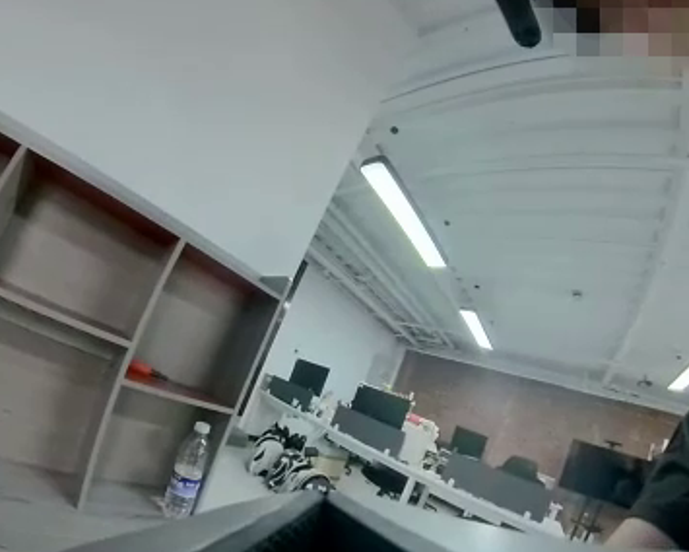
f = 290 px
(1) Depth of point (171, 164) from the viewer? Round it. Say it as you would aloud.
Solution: Fifty-eight centimetres
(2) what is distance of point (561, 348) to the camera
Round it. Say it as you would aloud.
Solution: Three hundred seventy-two centimetres
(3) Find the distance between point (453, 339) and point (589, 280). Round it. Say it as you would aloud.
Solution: Two hundred fifty-five centimetres
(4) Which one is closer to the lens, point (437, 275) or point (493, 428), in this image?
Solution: Point (437, 275)
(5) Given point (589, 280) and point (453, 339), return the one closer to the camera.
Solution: Point (589, 280)
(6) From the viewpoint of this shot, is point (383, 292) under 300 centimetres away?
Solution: No
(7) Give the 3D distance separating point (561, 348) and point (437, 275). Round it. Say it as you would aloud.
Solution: Two hundred thirty-five centimetres
